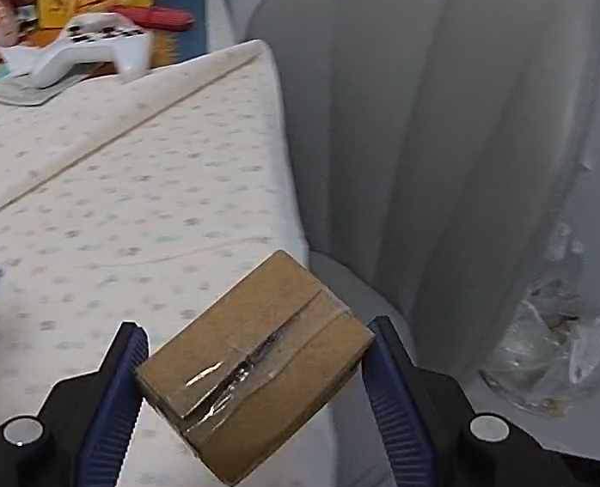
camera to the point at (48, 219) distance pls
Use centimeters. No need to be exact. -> The camera is 38 centimeters from the point at (48, 219).
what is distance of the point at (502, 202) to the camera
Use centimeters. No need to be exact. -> It's about 46 centimeters away.
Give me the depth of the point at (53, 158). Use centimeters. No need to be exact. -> Roughly 41 centimeters.
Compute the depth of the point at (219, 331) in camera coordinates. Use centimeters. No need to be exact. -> Maybe 11 centimeters.
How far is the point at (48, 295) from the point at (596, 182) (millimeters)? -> About 1087 millimeters apart.
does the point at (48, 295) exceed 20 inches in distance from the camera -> no
